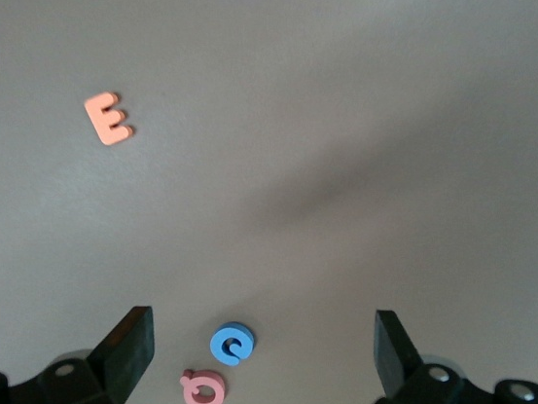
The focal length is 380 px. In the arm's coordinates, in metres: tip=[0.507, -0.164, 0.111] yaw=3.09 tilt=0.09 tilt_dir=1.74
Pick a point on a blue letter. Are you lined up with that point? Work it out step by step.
Blue letter: pixel (233, 345)
Spot straight below the gripper: (270, 242)
Gap right in the image: about -0.030 m
Gap up in the image: about -0.080 m
Image right, in the arm's axes = (cos(yaw), sin(yaw)) = (cos(3.09), sin(3.09)) = (-0.999, 0.052)
Image up, in the arm's axes = (-sin(yaw), cos(yaw)) = (-0.052, -0.999)
Move = gap right * image right + gap up * image up = -0.030 * (-0.999, 0.052) + (-0.080) * (-0.052, -0.999) = (0.034, 0.078) m
Target = tip + move = (0.507, -0.164) + (0.034, 0.078) = (0.541, -0.086) m
Length of the move = sqrt(0.034^2 + 0.078^2) = 0.085 m
Lined up (within 0.02 m)? 0.085 >= 0.02, so no
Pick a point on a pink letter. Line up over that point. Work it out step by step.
Pink letter: pixel (204, 390)
Spot straight below the gripper: (270, 242)
Gap right in the image: about -0.056 m
Gap up in the image: about -0.125 m
Image right, in the arm's axes = (cos(yaw), sin(yaw)) = (cos(3.09), sin(3.09)) = (-0.999, 0.052)
Image up, in the arm's axes = (-sin(yaw), cos(yaw)) = (-0.052, -0.999)
Move = gap right * image right + gap up * image up = -0.056 * (-0.999, 0.052) + (-0.125) * (-0.052, -0.999) = (0.062, 0.122) m
Target = tip + move = (0.507, -0.164) + (0.062, 0.122) = (0.569, -0.042) m
Length of the move = sqrt(0.062^2 + 0.122^2) = 0.137 m
Lined up before moving (within 0.02 m)? 0.137 >= 0.02, so no
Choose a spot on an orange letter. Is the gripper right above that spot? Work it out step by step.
Orange letter: pixel (108, 118)
Spot straight below the gripper: (270, 242)
Gap right in the image: about -0.106 m
Gap up in the image: about 0.092 m
Image right, in the arm's axes = (cos(yaw), sin(yaw)) = (cos(3.09), sin(3.09)) = (-0.999, 0.052)
Image up, in the arm's axes = (-sin(yaw), cos(yaw)) = (-0.052, -0.999)
Move = gap right * image right + gap up * image up = -0.106 * (-0.999, 0.052) + 0.092 * (-0.052, -0.999) = (0.101, -0.097) m
Target = tip + move = (0.507, -0.164) + (0.101, -0.097) = (0.608, -0.261) m
Length of the move = sqrt(0.101^2 + (-0.097)^2) = 0.140 m
Lined up (within 0.02 m)? 0.140 >= 0.02, so no
